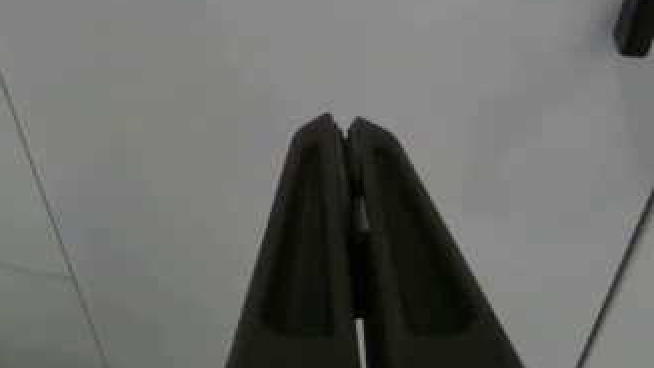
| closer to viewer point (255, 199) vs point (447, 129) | point (447, 129) |
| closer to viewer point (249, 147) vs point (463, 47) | point (463, 47) |
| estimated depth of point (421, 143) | 35.6 cm |
